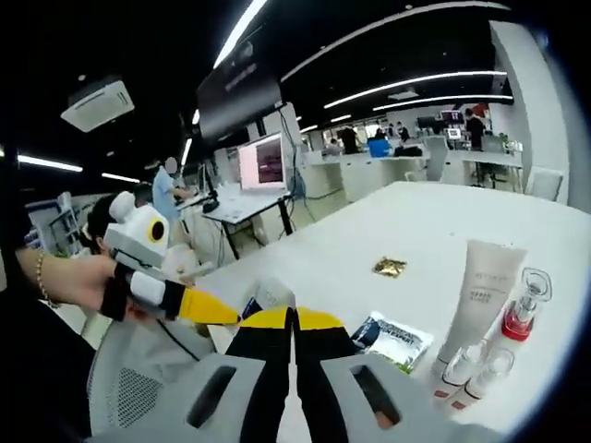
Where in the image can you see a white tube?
[485,292]

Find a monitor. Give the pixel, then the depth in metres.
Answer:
(261, 161), 0.794 metres

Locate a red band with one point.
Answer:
[519, 314]

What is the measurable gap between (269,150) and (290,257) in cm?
44.4

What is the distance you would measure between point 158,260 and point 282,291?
0.540 feet

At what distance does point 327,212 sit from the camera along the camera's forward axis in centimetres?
308.7

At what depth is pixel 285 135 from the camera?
2.273ft

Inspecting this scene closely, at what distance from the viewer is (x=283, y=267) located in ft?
1.665

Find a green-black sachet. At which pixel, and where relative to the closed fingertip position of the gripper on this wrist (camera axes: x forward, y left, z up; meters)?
[392,337], offset (0.096, -0.136, -0.115)

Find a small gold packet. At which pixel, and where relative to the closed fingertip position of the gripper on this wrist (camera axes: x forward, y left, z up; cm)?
(389, 268), offset (26.0, -20.2, -4.6)

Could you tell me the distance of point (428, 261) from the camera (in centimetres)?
35.7

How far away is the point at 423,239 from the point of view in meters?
0.443

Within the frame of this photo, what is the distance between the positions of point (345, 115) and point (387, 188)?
186.51 inches

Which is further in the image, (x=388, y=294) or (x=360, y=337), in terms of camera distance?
(x=388, y=294)

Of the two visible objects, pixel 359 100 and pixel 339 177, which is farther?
pixel 359 100

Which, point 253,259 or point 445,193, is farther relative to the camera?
point 445,193

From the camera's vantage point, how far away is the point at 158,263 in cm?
19.4

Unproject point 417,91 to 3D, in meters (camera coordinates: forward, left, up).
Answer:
(3.669, -3.458, 3.609)

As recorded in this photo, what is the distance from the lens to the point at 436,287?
28.2 centimetres

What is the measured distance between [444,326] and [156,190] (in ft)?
7.706

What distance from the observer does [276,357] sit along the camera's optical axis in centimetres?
6.0

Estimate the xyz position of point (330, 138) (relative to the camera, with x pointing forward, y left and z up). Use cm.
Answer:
(485.8, -100.2, 223.8)
